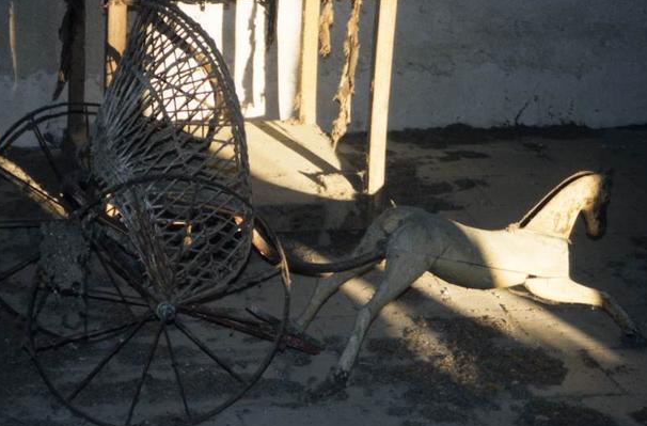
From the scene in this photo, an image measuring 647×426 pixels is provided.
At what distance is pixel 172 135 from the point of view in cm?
651

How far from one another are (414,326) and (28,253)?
2.84 metres

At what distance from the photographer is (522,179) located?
10.5m

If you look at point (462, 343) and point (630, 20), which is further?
point (630, 20)

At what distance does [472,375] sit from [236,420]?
1558 mm

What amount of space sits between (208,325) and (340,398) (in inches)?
48.2

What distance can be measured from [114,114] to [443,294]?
9.16 feet

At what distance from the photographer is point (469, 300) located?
8.32 metres

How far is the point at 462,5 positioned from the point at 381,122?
2.65m

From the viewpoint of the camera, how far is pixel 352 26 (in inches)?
341

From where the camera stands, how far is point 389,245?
284 inches

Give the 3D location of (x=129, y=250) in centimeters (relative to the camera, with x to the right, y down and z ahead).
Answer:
(-106, 20, 644)

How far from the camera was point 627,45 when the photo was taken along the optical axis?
1163cm

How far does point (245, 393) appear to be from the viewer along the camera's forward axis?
21.6 ft

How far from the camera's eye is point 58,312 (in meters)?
7.77

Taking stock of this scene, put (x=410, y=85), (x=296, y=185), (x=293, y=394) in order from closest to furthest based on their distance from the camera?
1. (x=293, y=394)
2. (x=296, y=185)
3. (x=410, y=85)

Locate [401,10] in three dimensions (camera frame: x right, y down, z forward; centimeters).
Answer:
(73, -188, 1097)

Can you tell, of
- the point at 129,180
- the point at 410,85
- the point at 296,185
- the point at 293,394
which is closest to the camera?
the point at 129,180

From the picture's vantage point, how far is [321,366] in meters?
7.34

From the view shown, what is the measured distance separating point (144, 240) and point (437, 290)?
291cm

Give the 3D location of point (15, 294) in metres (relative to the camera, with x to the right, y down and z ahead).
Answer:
(-2.07, 0.55, 7.94)

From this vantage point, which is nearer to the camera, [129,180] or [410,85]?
[129,180]
